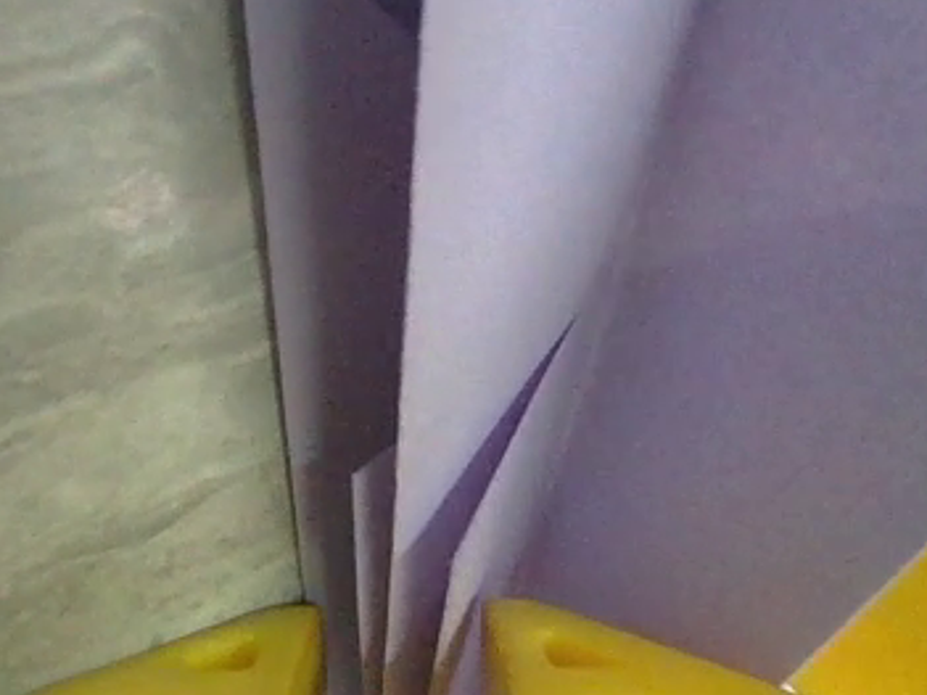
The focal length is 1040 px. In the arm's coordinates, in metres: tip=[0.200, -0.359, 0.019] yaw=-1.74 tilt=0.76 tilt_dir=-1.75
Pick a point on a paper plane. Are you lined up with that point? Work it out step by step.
Paper plane: at (635, 162)
Where the gripper would land, going straight down: (397, 658)
Error right in the image ≈ 0.016 m
Error up in the image ≈ 0.045 m
Image right, in the arm's axes = (cos(yaw), sin(yaw)) = (cos(-1.74), sin(-1.74)) = (-0.168, -0.986)
Image up, in the arm's axes = (-sin(yaw), cos(yaw)) = (0.986, -0.168)
Move = error right × image right + error up × image up = 0.016 × (-0.168, -0.986) + 0.045 × (0.986, -0.168) = (0.042, -0.023) m
Target = tip + move = (0.200, -0.359) + (0.042, -0.023) = (0.242, -0.382) m
Distance to move = √(0.042² + (-0.023)²) = 0.048 m
Lined up (within 0.02 m)? 0.048 ≥ 0.02, so no
